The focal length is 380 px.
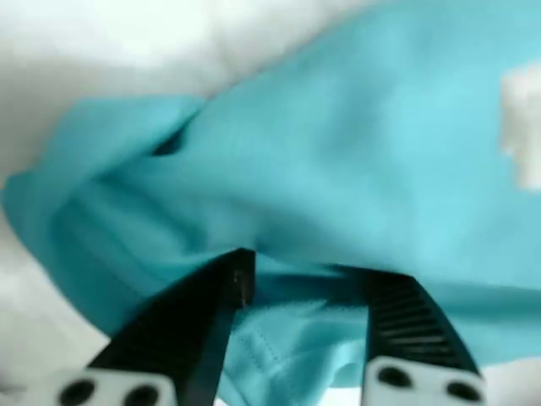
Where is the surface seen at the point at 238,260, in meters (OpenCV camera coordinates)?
(-0.010, 0.018, 0.117)

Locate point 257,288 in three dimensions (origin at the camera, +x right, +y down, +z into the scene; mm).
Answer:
(-4, 29, 129)

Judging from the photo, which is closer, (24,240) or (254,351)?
(24,240)

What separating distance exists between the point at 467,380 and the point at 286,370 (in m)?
0.082

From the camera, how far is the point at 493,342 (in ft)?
0.454

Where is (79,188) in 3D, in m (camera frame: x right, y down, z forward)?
(-0.050, -0.004, 0.100)

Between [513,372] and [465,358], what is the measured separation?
5.82 inches

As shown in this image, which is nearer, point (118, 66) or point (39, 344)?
point (118, 66)

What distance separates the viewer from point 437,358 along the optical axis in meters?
0.080

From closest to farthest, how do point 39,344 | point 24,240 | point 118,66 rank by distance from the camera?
point 118,66 < point 24,240 < point 39,344

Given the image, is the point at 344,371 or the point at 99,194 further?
the point at 344,371

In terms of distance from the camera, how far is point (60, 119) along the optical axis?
8.9 centimetres

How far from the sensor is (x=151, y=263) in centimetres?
11.5

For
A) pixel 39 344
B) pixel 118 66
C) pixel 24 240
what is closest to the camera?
pixel 118 66

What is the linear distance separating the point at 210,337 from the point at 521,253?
104 millimetres

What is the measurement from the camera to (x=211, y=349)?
0.095 m

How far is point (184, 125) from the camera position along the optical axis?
97 millimetres

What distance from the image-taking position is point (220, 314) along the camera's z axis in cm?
10.1

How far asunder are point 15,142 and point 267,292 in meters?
0.084

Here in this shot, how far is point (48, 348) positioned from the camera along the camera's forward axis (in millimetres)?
139

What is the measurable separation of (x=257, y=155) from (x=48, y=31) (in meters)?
0.052

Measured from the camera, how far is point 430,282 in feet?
0.424

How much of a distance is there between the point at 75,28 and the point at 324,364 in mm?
129
